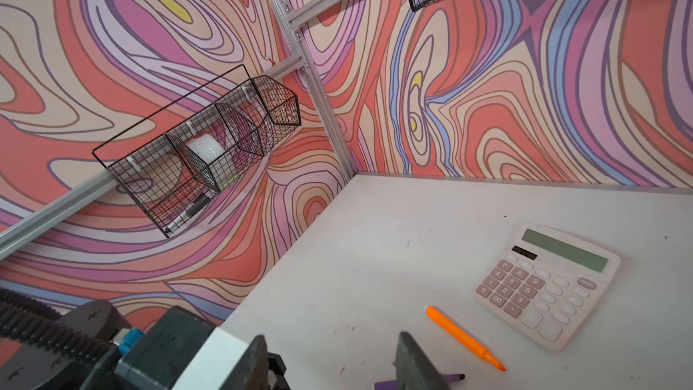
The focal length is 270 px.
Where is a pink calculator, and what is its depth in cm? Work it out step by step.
Pixel: (546, 280)
Edge pixels: (514, 327), (575, 236)
Span in the image = sqrt((575 - 514)^2 + (327 - 236)^2) = 110 px
True span: about 15.1 cm
Distance from the camera = focal length * true span / span in the image = 270 * 15.1 / 110 = 37.1 cm
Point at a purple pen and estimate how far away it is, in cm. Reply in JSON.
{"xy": [386, 387], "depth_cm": 36.7}
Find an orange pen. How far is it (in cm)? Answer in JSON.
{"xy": [480, 350], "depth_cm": 35.1}
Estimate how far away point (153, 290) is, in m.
0.590
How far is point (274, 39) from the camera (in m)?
0.728
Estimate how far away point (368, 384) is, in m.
0.388
